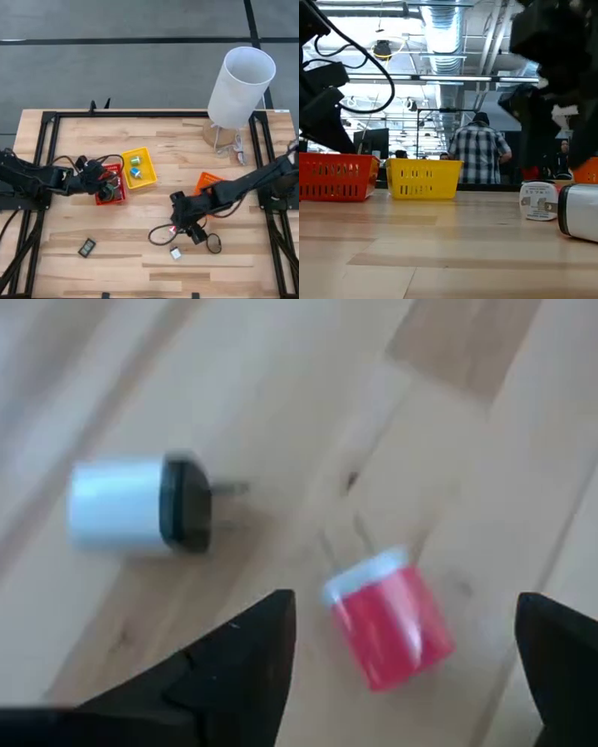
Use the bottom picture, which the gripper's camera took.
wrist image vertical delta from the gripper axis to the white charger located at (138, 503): up: 1 cm
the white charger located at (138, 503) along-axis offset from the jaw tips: 4 cm
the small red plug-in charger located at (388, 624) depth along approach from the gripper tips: 2 cm
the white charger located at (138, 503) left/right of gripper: left
